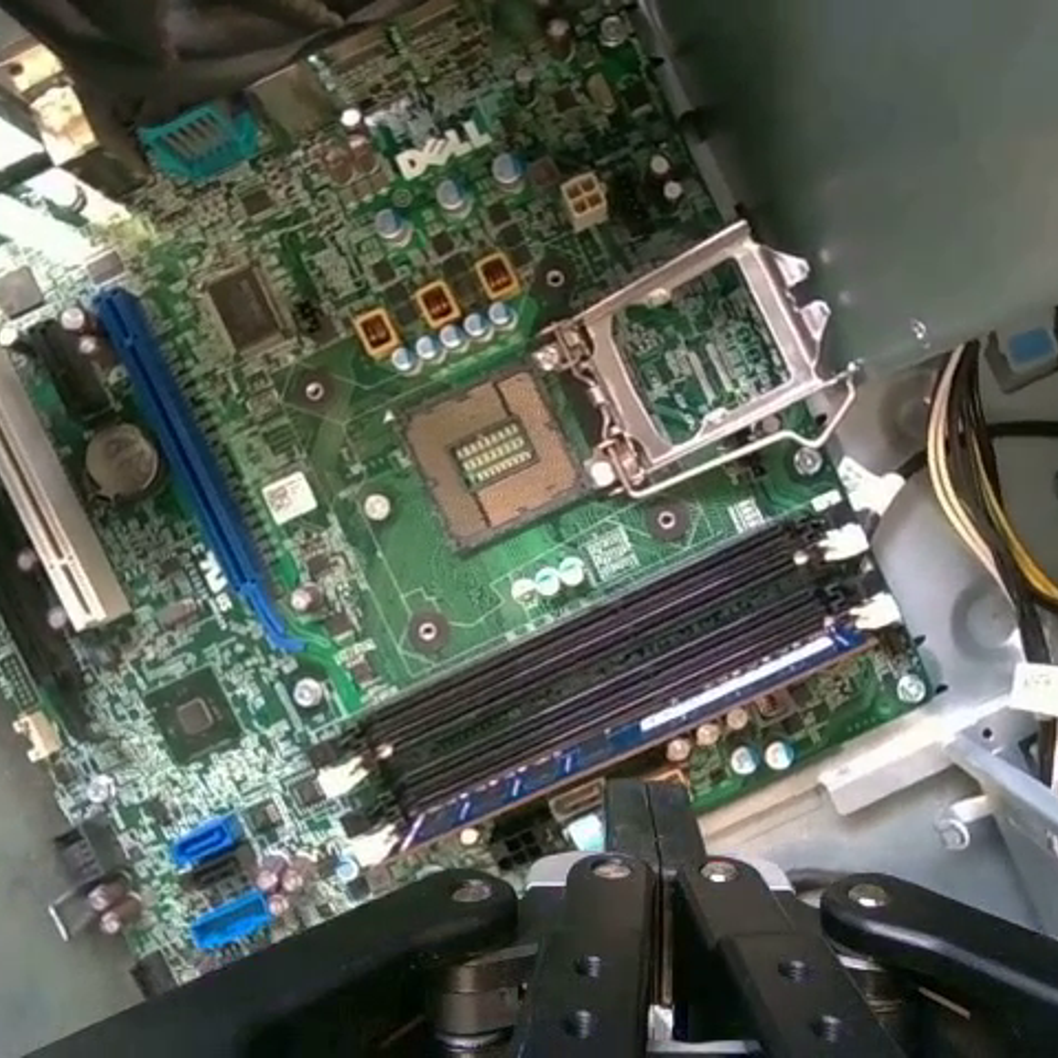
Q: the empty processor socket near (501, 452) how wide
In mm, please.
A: 40 millimeters.
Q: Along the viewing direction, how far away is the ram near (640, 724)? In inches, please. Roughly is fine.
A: 9 inches.
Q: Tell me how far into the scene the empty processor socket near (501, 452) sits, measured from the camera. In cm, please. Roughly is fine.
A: 24 centimeters.
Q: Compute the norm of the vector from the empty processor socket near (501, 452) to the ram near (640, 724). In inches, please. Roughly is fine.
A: 3 inches.
